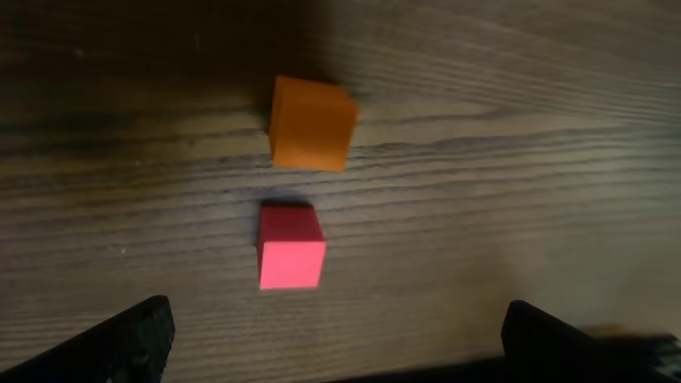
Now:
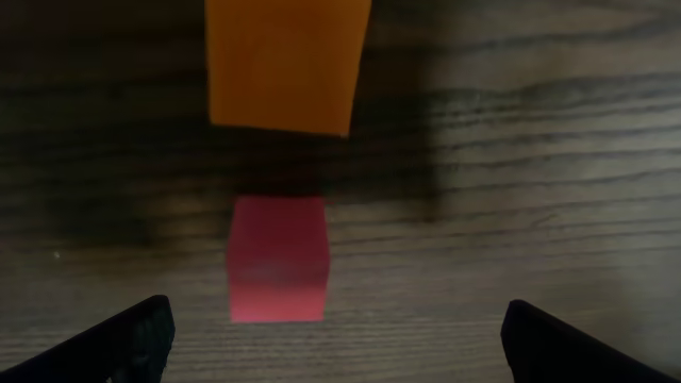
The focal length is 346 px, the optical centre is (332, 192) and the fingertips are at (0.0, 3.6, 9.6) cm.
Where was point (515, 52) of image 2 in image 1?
[428, 123]
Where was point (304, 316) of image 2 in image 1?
[306, 284]
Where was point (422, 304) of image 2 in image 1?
[377, 284]
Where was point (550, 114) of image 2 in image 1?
[451, 157]
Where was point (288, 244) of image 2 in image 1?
[300, 236]
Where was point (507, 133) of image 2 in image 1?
[426, 168]
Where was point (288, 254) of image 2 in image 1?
[301, 242]
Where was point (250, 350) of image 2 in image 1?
[251, 326]
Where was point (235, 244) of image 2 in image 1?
[263, 237]
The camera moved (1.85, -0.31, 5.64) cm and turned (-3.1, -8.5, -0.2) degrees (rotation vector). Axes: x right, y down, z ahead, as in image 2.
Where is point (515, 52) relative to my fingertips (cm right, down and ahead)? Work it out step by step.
In image 1: (428, 123)
Lens distortion: small
Without the rotation = (428, 123) rotated by (3.1, 8.5, 0.2) degrees = (488, 99)
Shift in y = 99 - 52 = 47 px
Pixels from centre = 99 - 192 = -93 px
Depth = (focal length * move down - pixels from centre * move ahead) / shift = (346 * (-0.31) - (-93) * 5.64) / 47 = (-107.26 - (-524.52)) / 47 = 417.26 / 47 = 8.9 cm
Right of the camera = (x - centre x) * depth / focal length = (515 - 332) * 8.9 / 346 = 4.7 cm
Down from the camera = (y - centre y) * depth / focal length = (52 - 192) * 8.9 / 346 = -3.6 cm
From the fingertips = (right, down, depth) - fingertips = (4.7, -3.6, 8.9) - (0.0, 3.6, 9.6) = (4.7, -7.2, -0.7) cm
Is that point where the fingertips would close? no
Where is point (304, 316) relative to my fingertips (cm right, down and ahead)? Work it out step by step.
In image 1: (306, 284)
Lens distortion: small
Without the rotation = (306, 284) rotated by (3.1, 8.5, 0.2) degrees = (357, 264)
Shift in x = 357 - 304 = 53 px
Pixels from centre = 357 - 332 = 25 px
Depth = (focal length * move right - pixels from centre * move ahead) / shift = (346 * 1.85 - 25 * 5.64) / 53 = (640.1 - 141) / 53 = 499.1 / 53 = 9.4 cm
Right of the camera = (x - centre x) * depth / focal length = (304 - 332) * 9.4 / 346 = -0.8 cm
Down from the camera = (y - centre y) * depth / focal length = (316 - 192) * 9.4 / 346 = 3.4 cm
From the fingertips = (right, down, depth) - fingertips = (-0.8, 3.4, 9.4) - (0.0, 3.6, 9.6) = (-0.8, -0.2, -0.2) cm
Is that point where the fingertips would close? yes
